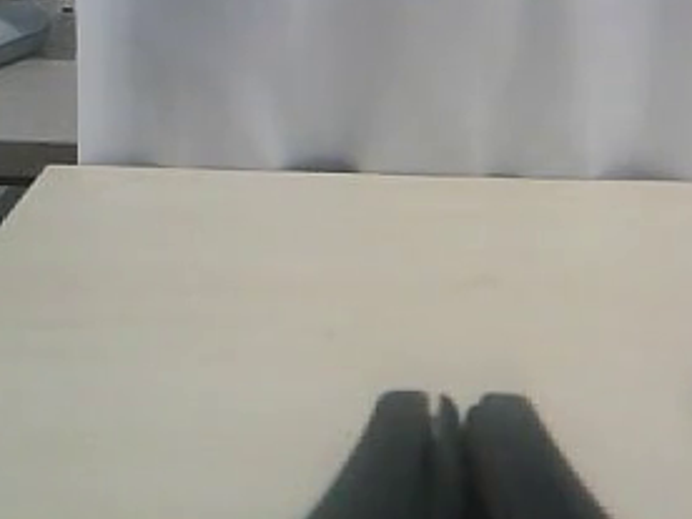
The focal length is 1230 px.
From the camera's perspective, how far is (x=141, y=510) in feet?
1.530

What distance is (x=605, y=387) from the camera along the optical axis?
0.523 meters

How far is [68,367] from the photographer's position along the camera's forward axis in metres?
0.557

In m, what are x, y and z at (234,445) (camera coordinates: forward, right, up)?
(0.500, -0.043, -0.073)

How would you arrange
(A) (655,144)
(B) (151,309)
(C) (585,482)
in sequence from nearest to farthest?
(C) (585,482) < (B) (151,309) < (A) (655,144)

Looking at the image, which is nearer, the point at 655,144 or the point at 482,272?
the point at 482,272

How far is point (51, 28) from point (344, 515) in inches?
39.93

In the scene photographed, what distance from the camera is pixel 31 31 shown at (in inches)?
39.51

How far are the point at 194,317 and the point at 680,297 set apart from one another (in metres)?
0.234

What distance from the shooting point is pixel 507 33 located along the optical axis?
2.230 ft

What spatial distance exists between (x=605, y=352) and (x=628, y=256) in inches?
3.83

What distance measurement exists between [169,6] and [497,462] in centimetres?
63.1

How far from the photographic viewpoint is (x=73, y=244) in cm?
66.5

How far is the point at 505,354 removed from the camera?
1.807 ft

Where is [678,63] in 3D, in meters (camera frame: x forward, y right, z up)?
(0.673, 0.186, 0.109)

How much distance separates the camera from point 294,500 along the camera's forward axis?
1.533ft

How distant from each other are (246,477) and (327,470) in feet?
0.100

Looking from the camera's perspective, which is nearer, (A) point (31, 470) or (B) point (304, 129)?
(A) point (31, 470)

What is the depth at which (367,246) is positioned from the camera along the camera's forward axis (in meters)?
0.649

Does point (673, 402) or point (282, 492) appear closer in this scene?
point (282, 492)

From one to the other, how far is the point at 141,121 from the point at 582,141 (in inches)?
10.25

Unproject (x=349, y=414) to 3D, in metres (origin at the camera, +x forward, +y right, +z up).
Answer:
(0.513, 0.002, -0.064)

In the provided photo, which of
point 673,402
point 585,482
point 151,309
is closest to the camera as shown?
point 585,482
